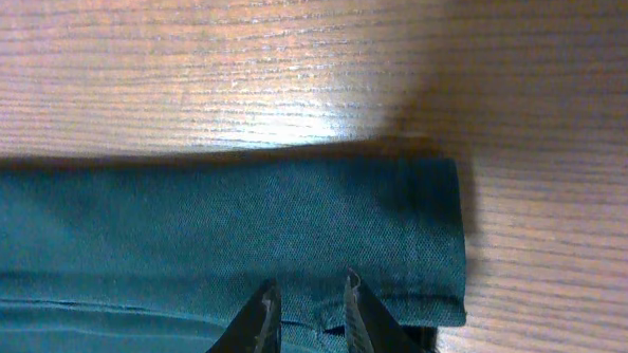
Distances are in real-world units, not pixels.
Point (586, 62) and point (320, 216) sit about 10 centimetres from each other.
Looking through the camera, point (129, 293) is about 16 centimetres away.
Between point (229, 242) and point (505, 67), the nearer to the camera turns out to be point (505, 67).
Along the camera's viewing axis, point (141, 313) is 18 centimetres out.
